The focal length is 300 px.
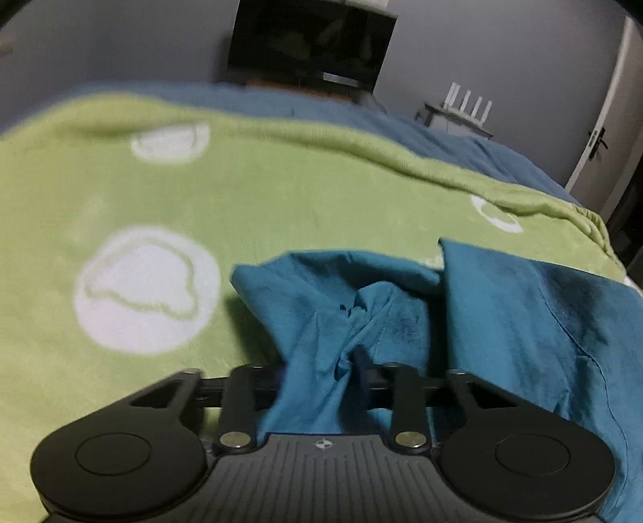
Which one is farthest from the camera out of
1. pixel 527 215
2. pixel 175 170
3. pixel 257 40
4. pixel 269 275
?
pixel 257 40

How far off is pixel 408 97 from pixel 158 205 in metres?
1.700

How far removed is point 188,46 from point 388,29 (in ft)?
3.684

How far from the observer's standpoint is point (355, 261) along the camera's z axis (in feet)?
0.534

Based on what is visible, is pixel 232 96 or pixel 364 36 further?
pixel 364 36

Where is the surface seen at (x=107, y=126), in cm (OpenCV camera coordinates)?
(-27.9, -19.2, 26.8)

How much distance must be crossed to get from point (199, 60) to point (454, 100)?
4.975 feet

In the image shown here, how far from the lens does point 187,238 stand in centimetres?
18.1

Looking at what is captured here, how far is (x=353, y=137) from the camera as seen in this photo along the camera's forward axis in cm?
35.9

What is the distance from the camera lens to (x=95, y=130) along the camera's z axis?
259 millimetres

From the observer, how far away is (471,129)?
1426 mm

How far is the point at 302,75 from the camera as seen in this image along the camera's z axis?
4.295 feet

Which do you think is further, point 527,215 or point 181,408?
point 527,215

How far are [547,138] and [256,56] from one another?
1.907 meters

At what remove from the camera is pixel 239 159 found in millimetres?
279

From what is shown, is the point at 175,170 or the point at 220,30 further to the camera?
the point at 220,30

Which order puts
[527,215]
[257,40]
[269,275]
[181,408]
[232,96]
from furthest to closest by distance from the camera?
[257,40] > [232,96] > [527,215] > [269,275] > [181,408]

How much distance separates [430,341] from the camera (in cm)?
15.7

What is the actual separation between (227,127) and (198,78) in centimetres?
154.1

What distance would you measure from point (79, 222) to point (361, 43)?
1585 mm

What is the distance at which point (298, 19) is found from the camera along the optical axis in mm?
1085

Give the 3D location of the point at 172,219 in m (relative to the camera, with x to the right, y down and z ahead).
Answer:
(-0.110, -0.040, 0.191)

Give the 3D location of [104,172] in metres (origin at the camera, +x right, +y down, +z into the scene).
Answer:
(-0.214, -0.101, 0.217)
